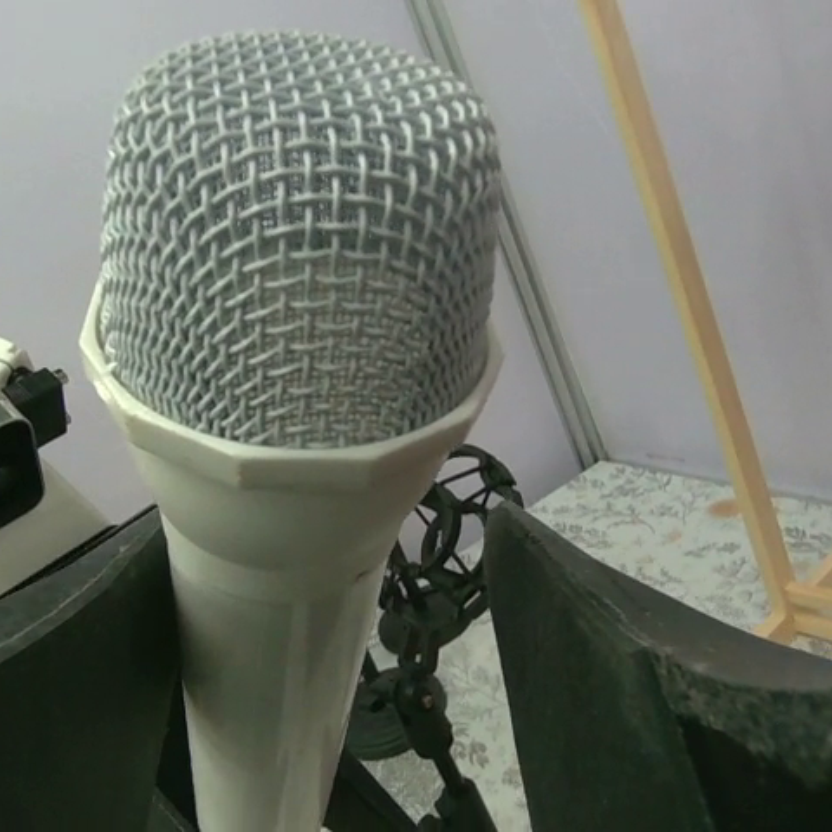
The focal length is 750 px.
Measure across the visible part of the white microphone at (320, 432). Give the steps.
Real size ≈ 4.2 cm
Opposite edges: (123, 432), (467, 432)
Size in pixels = 467 - 123 = 344 px
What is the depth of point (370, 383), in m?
0.084
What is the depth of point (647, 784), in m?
0.070
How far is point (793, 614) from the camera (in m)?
0.589
